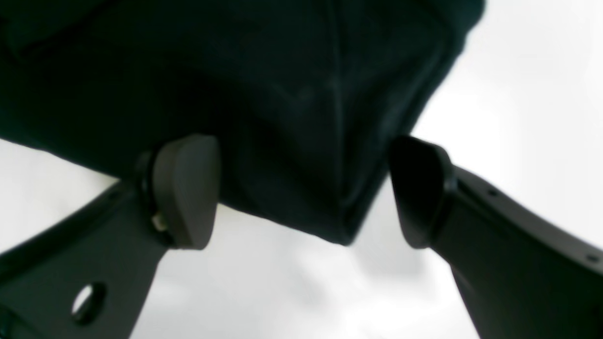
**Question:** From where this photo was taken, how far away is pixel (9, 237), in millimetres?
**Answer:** roughly 149 mm

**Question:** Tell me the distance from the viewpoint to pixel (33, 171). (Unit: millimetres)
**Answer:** roughly 147 mm

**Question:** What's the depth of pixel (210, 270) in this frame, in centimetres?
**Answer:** roughly 14.3 cm

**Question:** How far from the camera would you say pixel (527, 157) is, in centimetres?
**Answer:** roughly 12.9 cm

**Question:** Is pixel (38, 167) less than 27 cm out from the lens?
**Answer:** yes

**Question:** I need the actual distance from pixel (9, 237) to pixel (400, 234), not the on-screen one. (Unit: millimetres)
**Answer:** roughly 215 mm

